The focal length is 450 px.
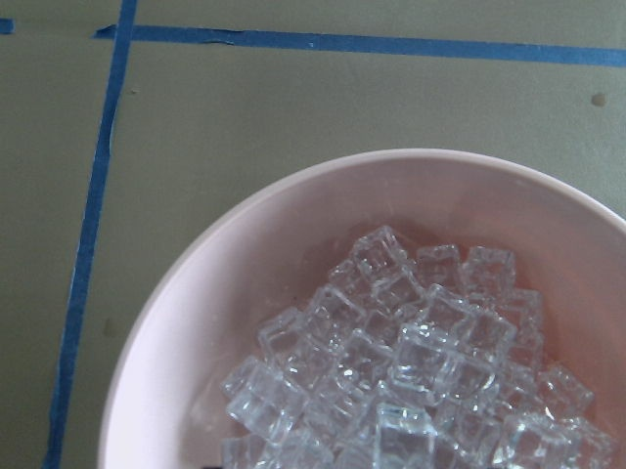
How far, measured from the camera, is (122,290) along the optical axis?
0.251 metres

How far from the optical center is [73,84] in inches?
10.62

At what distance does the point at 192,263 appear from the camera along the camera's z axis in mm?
156

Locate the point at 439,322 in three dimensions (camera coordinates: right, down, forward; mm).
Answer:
(54, 39, 195)

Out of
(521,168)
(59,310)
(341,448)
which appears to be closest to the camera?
(521,168)

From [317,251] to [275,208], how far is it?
0.158 feet

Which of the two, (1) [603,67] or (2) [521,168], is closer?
(2) [521,168]

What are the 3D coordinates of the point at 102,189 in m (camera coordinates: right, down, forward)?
(-0.122, -0.025, 0.260)

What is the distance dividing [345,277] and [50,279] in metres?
0.170

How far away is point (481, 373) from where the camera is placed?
18.9cm

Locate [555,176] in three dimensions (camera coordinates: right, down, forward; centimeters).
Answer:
(13.1, -3.1, 24.6)

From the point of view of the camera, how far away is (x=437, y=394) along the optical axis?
0.186 m

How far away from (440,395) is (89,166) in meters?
0.224

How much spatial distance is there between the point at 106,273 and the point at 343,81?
6.81 inches

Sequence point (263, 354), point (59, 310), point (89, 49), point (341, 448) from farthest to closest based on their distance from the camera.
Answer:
point (89, 49) → point (59, 310) → point (263, 354) → point (341, 448)

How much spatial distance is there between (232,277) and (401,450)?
0.097 meters

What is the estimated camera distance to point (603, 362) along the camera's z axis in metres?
0.184

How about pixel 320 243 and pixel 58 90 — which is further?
pixel 58 90

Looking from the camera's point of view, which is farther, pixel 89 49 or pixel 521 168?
pixel 89 49

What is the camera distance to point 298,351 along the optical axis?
0.650ft

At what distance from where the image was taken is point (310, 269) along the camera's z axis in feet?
0.690

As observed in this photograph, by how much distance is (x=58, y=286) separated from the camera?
25.4 centimetres
